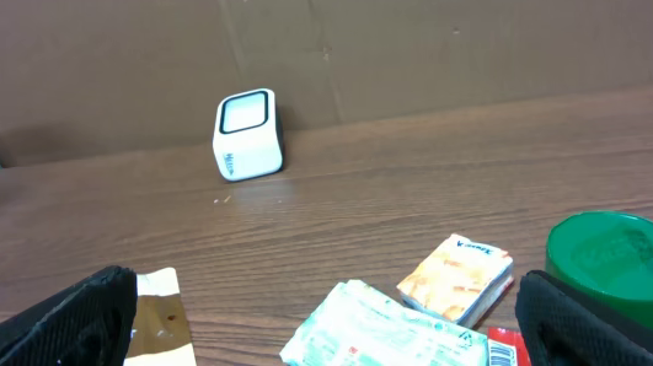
Prompt: Relative move from jaws to the brown-and-cream snack packet located at [161, 343]?
[A] left 13.6 cm, up 20.9 cm, forward 15.1 cm
[B] left 13.6 cm, down 20.9 cm, forward 15.1 cm
[C] right 13.6 cm, down 20.9 cm, forward 15.1 cm
[D] right 13.6 cm, up 20.9 cm, forward 15.1 cm
Response: B

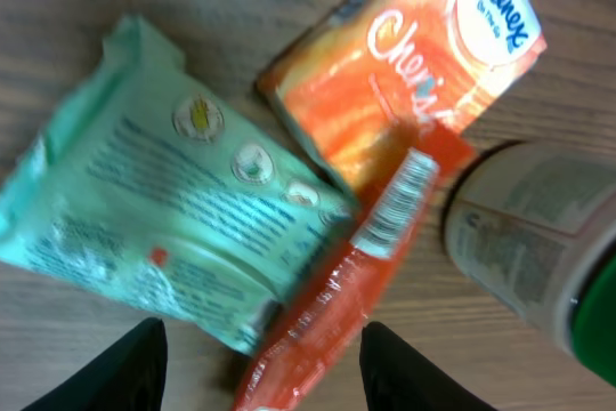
Prompt: Relative move from jaws to the teal packet located at [154, 206]?
[A] right 3.0 cm, down 2.9 cm, forward 1.8 cm
[B] left 3.0 cm, up 2.9 cm, forward 1.8 cm
[C] right 3.0 cm, up 2.9 cm, forward 1.8 cm
[D] left 3.0 cm, down 2.9 cm, forward 1.8 cm
Response: B

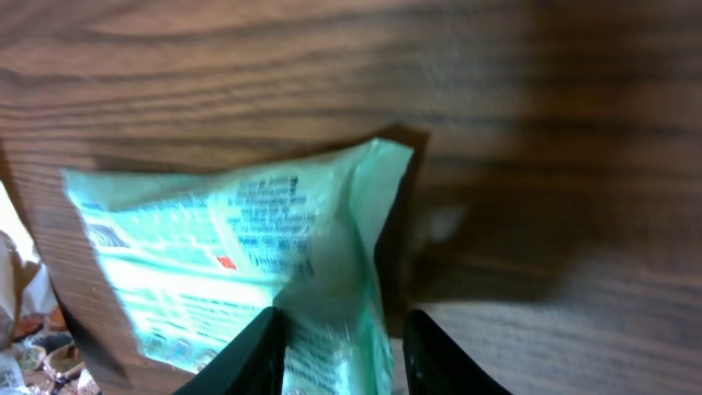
Prompt: Relative move from jaws to the packet located at [223, 245]?
[A] left 3.2 cm, down 2.1 cm, forward 0.7 cm
[B] right 3.2 cm, down 2.1 cm, forward 0.7 cm
[C] right 3.2 cm, up 2.1 cm, forward 0.7 cm
[D] left 3.2 cm, up 2.1 cm, forward 0.7 cm
Response: D

